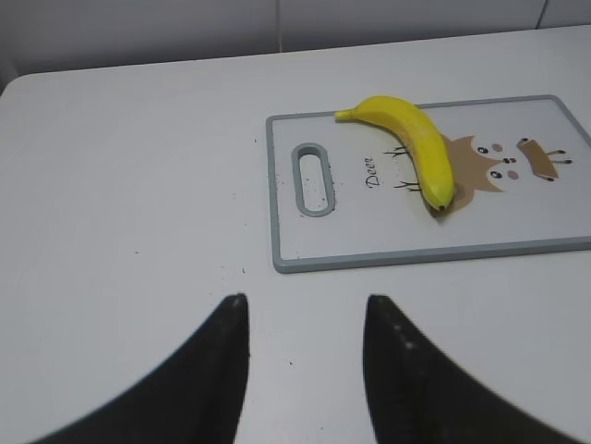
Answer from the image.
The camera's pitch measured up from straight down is 40°.
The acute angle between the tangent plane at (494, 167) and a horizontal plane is 1°.
